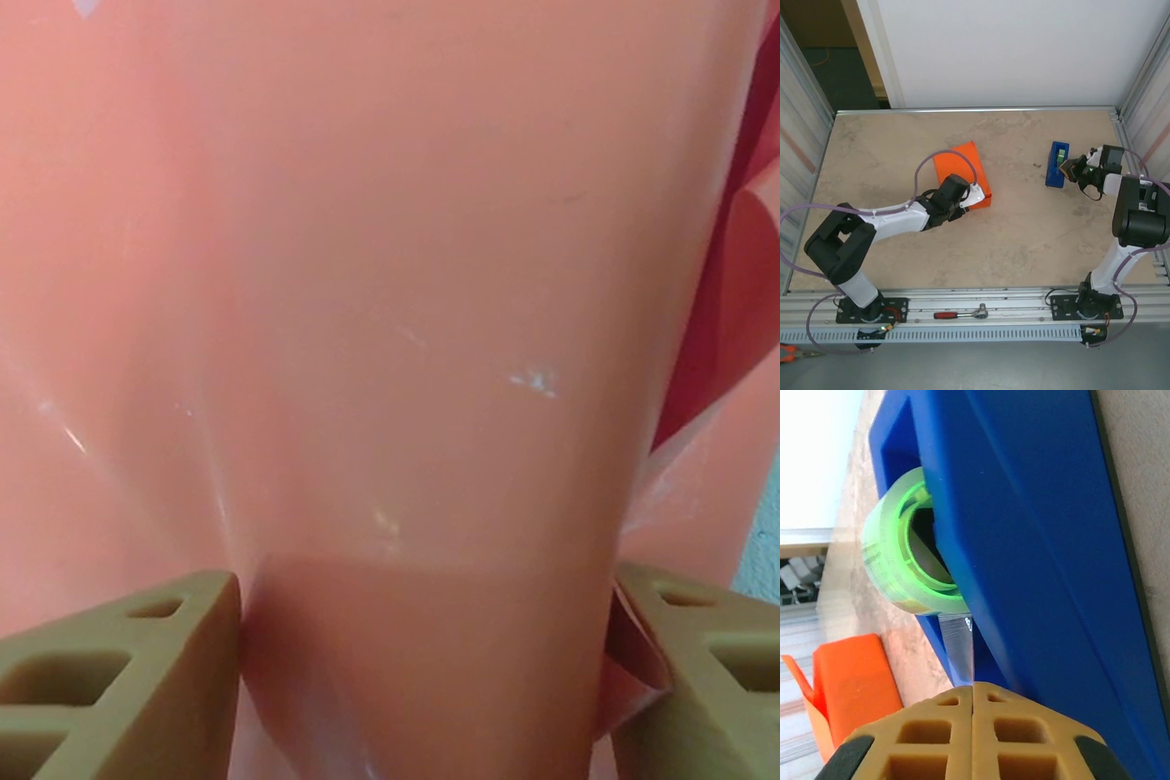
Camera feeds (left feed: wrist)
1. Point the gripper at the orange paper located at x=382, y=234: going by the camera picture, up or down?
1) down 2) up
2
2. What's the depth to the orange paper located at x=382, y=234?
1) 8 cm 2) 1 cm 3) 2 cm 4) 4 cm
1
